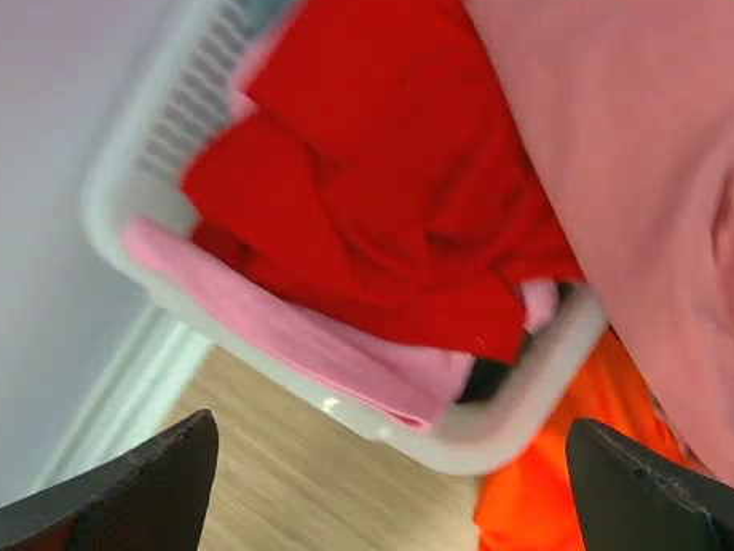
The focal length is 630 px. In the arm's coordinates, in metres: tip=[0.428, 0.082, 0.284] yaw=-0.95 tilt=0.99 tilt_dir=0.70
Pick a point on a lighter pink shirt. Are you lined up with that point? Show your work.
Lighter pink shirt: at (332, 345)
Where the gripper would land, going straight down: (439, 421)
Gap right in the picture ≈ -0.053 m
Gap up in the picture ≈ 0.038 m
Picture right, in the arm's axes = (cos(yaw), sin(yaw)) = (cos(-0.95), sin(-0.95)) = (0.582, -0.813)
Picture up, in the arm's axes = (-sin(yaw), cos(yaw)) = (0.813, 0.582)
Move = gap right × picture right + gap up × picture up = -0.053 × (0.582, -0.813) + 0.038 × (0.813, 0.582) = (0.000, 0.065) m
Target = tip + move = (0.428, 0.082) + (0.000, 0.065) = (0.428, 0.147) m
Length of the move = √(0.000² + 0.065²) = 0.065 m
Lined up (within 0.02 m)? 0.065 ≥ 0.02, so no
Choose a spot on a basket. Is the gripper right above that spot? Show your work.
Basket: at (138, 155)
Where the gripper would land, going straight down: (439, 421)
Gap right in the picture ≈ -0.159 m
Gap up in the picture ≈ 0.140 m
Picture right, in the arm's axes = (cos(yaw), sin(yaw)) = (cos(-0.95), sin(-0.95)) = (0.582, -0.813)
Picture up, in the arm's axes = (-sin(yaw), cos(yaw)) = (0.813, 0.582)
Move = gap right × picture right + gap up × picture up = -0.159 × (0.582, -0.813) + 0.140 × (0.813, 0.582) = (0.021, 0.211) m
Target = tip + move = (0.428, 0.082) + (0.021, 0.211) = (0.449, 0.293) m
Length of the move = √(0.021² + 0.211²) = 0.212 m
Lined up (within 0.02 m)? 0.212 ≥ 0.02, so no
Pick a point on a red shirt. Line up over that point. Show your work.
Red shirt: at (378, 173)
Where the gripper would land, going straight down: (439, 421)
Gap right in the picture ≈ -0.030 m
Gap up in the picture ≈ 0.125 m
Picture right, in the arm's axes = (cos(yaw), sin(yaw)) = (cos(-0.95), sin(-0.95)) = (0.582, -0.813)
Picture up, in the arm's axes = (-sin(yaw), cos(yaw)) = (0.813, 0.582)
Move = gap right × picture right + gap up × picture up = -0.030 × (0.582, -0.813) + 0.125 × (0.813, 0.582) = (0.084, 0.097) m
Target = tip + move = (0.428, 0.082) + (0.084, 0.097) = (0.512, 0.179) m
Length of the move = √(0.084² + 0.097²) = 0.128 m
Lined up to begin with (within 0.02 m)? 0.128 ≥ 0.02, so no
